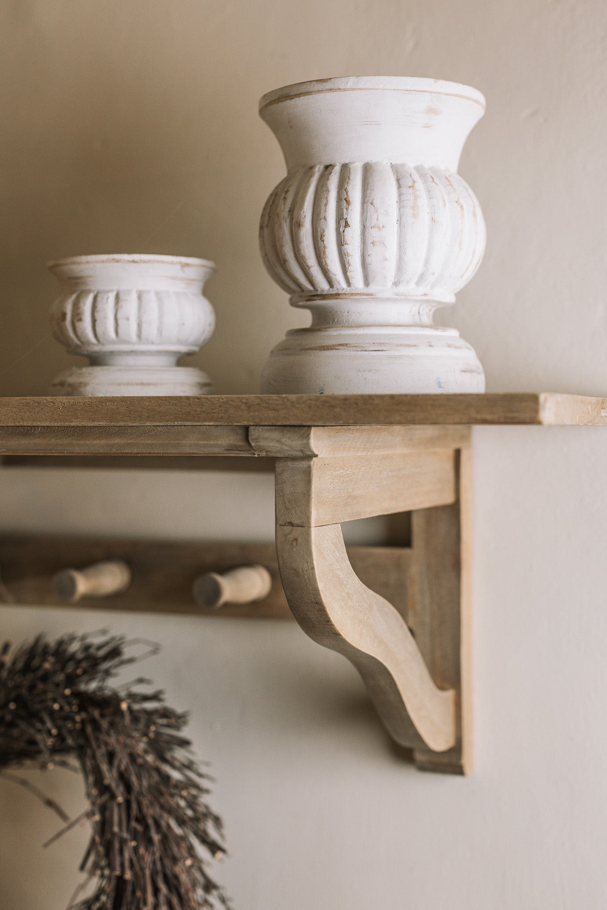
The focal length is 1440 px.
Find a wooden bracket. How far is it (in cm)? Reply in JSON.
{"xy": [356, 610], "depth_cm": 95.5}
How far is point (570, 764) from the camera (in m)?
1.122
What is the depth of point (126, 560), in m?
1.272
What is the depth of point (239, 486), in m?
1.241
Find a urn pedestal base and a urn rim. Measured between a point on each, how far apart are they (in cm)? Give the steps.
Urn pedestal base: at (372, 362), depth ≈ 92.2 cm
Urn rim: at (372, 85), depth ≈ 92.7 cm
Offset in the image plane ≈ 17.9 cm
Depth offset = 92.7 - 92.2 = 0.5 cm
Straight-line distance = √(offset in the image plane² + depth offset²) = √(17.9² + 0.5²) = 17.9 cm
